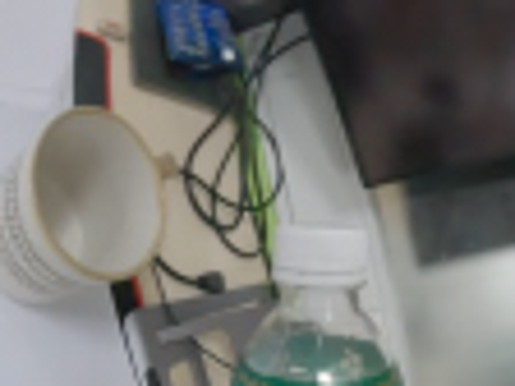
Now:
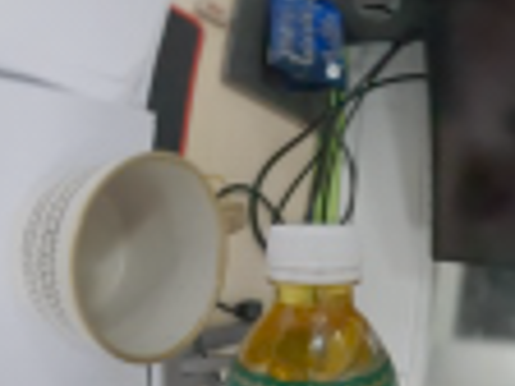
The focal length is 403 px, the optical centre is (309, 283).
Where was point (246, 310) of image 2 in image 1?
[207, 282]
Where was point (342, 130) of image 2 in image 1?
[254, 108]
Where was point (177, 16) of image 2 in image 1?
[83, 37]
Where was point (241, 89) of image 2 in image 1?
[152, 89]
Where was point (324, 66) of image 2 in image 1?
[219, 51]
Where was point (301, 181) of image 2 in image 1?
[228, 160]
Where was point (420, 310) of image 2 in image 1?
[371, 242]
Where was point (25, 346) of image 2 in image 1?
[5, 328]
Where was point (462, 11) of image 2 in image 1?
out of view
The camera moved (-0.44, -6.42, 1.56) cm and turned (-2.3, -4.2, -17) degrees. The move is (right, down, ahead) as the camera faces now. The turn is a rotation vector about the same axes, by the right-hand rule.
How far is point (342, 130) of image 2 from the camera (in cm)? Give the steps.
Same point in image 1: (254, 108)
Lens distortion: too large to triangulate
Depth by eye: about 43.8 cm
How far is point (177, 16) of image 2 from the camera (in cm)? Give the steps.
Same point in image 1: (83, 37)
Lens distortion: too large to triangulate
Depth by eye: about 23.5 cm
